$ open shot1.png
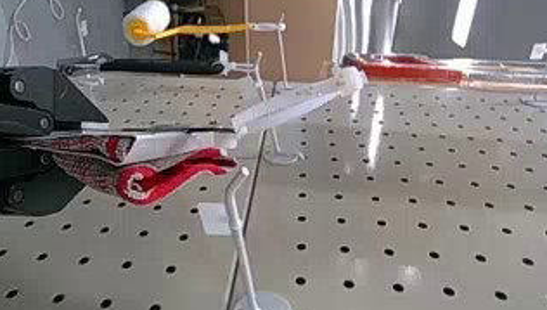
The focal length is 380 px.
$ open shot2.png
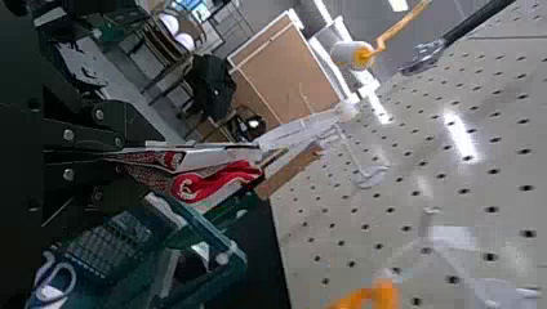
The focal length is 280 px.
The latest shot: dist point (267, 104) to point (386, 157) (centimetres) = 333
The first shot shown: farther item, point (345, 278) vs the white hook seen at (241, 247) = point (345, 278)
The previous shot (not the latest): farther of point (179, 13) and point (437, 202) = point (179, 13)
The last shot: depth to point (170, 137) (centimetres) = 291
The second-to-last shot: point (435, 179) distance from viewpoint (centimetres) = 32
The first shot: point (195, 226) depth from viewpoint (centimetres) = 27
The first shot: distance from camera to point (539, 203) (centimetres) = 29
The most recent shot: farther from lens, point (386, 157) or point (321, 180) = point (321, 180)
